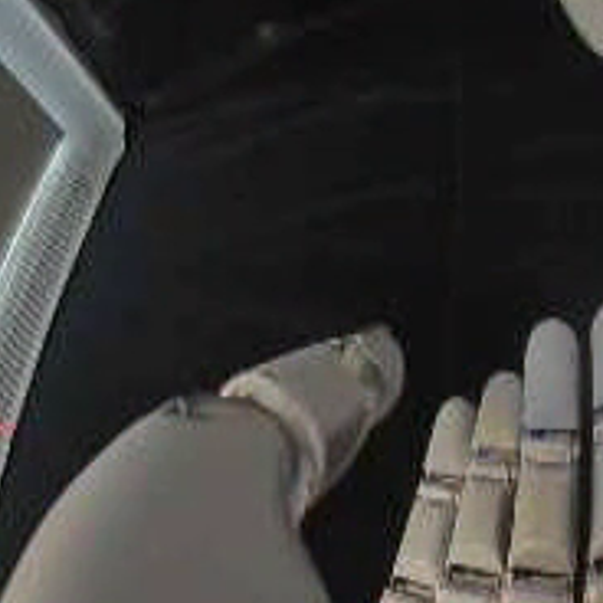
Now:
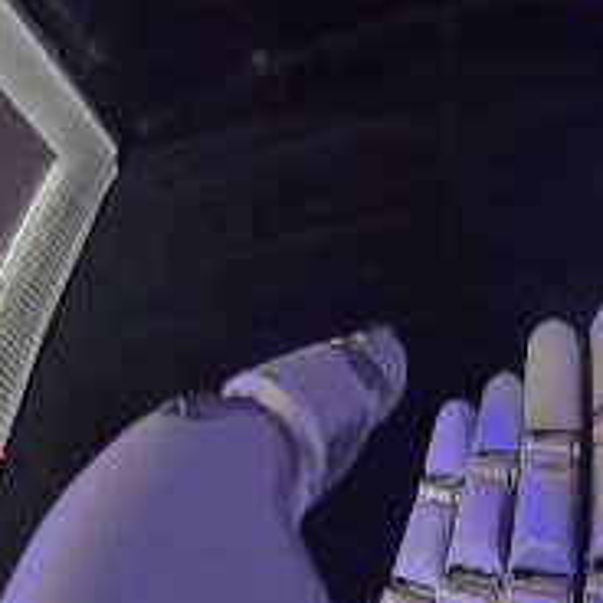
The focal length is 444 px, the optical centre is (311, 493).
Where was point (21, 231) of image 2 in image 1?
[29, 208]
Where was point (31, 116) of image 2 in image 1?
[36, 93]
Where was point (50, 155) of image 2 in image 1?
[56, 131]
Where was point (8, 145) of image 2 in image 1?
[14, 123]
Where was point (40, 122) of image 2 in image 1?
[46, 99]
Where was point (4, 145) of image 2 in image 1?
[10, 123]
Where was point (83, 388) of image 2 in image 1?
[95, 362]
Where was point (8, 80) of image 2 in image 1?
[13, 58]
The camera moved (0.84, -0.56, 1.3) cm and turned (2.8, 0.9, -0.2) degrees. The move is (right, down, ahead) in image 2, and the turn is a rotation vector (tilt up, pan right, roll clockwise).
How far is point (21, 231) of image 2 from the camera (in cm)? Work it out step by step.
Same point in image 1: (29, 208)
Lens distortion: too large to triangulate
Depth: about 99.8 cm
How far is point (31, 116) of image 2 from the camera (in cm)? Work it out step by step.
Same point in image 1: (36, 93)
Lens distortion: too large to triangulate
Depth: about 94.5 cm
